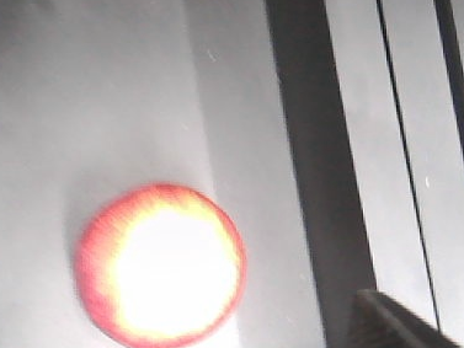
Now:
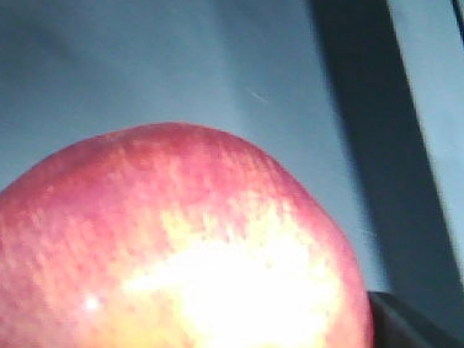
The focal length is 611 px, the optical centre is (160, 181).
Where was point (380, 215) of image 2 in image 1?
[307, 163]
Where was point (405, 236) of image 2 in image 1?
[325, 179]
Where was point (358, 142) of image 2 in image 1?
[293, 99]
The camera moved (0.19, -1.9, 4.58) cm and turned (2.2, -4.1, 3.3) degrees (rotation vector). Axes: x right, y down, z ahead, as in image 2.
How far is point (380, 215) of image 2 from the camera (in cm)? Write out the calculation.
Same point in image 1: (307, 163)
Lens distortion: small
Corrected for the turn = (307, 163) rotated by (-2.2, 4.1, -3.3) degrees = (353, 176)
Parallax in y = 176 - 215 = -39 px
Pixels from centre = 176 - 181 = -5 px
Depth = (focal length * move down - pixels from centre * move ahead) / parallax = (611 * (-1.9) - (-5) * 4.58) / (-39) = (-1160.9 - (-22.9)) / (-39) = -1138 / (-39) = 29.2 cm
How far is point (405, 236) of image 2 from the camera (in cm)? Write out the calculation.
Same point in image 1: (325, 179)
Lens distortion: small
Corrected for the turn = (325, 179) rotated by (-2.2, 4.1, -3.3) degrees = (373, 192)
Parallax in y = 192 - 236 = -44 px
Pixels from centre = 192 - 181 = 11 px
Depth = (focal length * move down - pixels from centre * move ahead) / parallax = (611 * (-1.9) - 11 * 4.58) / (-44) = (-1160.9 - 50.38) / (-44) = -1211.28 / (-44) = 27.5 cm
